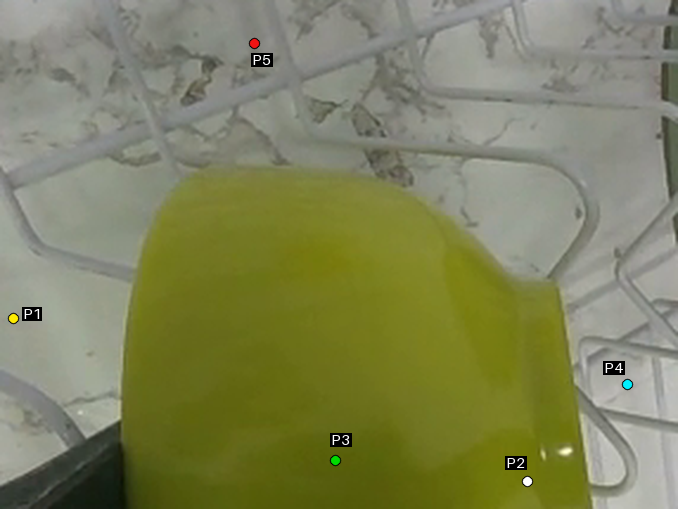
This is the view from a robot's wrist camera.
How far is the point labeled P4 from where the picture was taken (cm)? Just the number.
30.7
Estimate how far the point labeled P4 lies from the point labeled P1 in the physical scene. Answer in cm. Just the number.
19.5
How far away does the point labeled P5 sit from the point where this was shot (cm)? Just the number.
22.1
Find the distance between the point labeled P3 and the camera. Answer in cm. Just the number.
12.5
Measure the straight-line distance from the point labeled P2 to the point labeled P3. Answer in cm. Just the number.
3.2
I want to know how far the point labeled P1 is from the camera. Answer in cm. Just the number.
21.6
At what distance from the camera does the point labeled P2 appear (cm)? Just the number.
13.7
